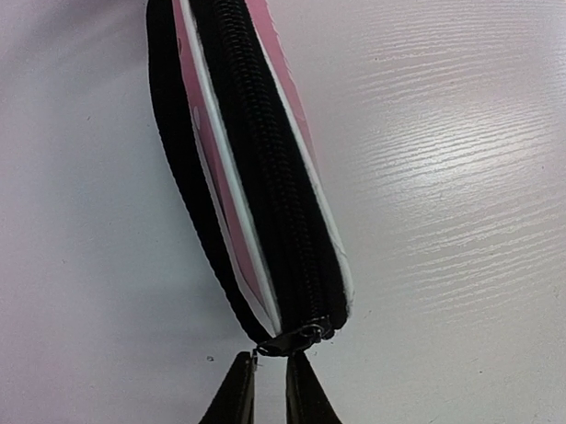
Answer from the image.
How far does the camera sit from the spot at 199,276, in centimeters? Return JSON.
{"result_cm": 18.2}
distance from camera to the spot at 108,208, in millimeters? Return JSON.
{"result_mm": 198}
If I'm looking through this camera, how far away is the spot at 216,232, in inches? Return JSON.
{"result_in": 7.1}
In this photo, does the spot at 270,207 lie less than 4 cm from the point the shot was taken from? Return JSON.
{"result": false}
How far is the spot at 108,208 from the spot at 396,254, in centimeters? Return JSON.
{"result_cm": 19.0}
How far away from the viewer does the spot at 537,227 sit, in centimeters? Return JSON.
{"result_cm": 14.5}
